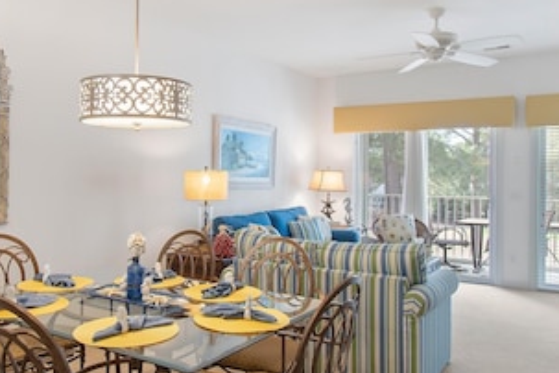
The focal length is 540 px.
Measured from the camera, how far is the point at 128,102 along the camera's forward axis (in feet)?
7.19

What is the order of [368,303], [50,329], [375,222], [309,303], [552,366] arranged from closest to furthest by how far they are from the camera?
[50,329] < [309,303] < [368,303] < [552,366] < [375,222]

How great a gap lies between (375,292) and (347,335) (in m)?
1.36

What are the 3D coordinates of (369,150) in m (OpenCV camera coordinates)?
(1.24, -0.51, 7.68)

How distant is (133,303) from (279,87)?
474 cm

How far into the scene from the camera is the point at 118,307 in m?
2.47

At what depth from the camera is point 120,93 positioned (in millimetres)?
2190

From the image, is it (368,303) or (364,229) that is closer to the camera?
(368,303)

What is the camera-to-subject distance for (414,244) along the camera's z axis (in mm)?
3395

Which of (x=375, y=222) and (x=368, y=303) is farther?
(x=375, y=222)

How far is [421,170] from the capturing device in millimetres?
7348

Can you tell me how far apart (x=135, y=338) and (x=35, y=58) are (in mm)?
2452

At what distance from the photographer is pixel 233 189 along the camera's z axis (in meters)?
5.84

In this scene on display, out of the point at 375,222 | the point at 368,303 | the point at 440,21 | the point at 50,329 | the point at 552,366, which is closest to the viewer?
the point at 50,329

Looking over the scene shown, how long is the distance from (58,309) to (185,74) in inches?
123

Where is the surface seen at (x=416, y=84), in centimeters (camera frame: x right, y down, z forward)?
(174, -133, 712)

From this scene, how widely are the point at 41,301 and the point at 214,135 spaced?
10.7ft

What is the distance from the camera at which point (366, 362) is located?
3.42 m

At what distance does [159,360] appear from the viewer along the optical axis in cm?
179

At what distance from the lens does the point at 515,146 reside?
6.68 m

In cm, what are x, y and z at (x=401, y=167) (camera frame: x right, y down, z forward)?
(163, -27, 748)

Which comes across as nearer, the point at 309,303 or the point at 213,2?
the point at 309,303

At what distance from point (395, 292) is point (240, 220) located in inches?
87.7
